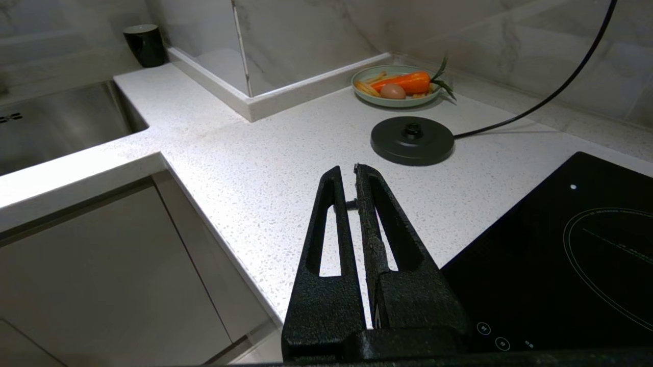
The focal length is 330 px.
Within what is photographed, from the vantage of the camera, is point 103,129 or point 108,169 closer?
point 108,169

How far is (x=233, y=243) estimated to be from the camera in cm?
41.8

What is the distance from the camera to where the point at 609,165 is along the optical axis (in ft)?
1.622

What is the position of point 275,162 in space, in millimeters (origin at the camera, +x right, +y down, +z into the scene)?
(-87, -38, 552)

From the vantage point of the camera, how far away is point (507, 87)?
2.128ft

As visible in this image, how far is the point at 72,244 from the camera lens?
59.0 cm

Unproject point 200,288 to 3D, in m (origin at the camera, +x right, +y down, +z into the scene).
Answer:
(-0.330, 0.267, 0.853)

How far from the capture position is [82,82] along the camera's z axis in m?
0.892

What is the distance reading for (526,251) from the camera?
0.382 m

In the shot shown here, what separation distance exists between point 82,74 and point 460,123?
100.5 centimetres

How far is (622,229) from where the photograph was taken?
0.399 meters

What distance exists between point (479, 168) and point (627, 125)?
252mm

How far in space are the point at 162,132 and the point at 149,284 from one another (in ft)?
1.163

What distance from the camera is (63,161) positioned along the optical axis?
57.5cm

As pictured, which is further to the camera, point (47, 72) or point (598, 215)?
point (47, 72)

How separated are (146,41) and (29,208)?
577 millimetres

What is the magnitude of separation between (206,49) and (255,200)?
42.9 cm

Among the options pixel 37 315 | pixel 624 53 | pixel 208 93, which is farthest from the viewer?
pixel 208 93

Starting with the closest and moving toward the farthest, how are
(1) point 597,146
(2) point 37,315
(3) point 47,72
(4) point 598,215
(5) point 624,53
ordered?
(4) point 598,215 < (5) point 624,53 < (1) point 597,146 < (2) point 37,315 < (3) point 47,72

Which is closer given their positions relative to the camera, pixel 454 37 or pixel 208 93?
pixel 454 37

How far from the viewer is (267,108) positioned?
67.1 centimetres

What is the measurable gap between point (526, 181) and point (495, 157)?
6.9cm

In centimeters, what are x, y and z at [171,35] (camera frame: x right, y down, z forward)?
(-42.2, -41.0, 88.5)
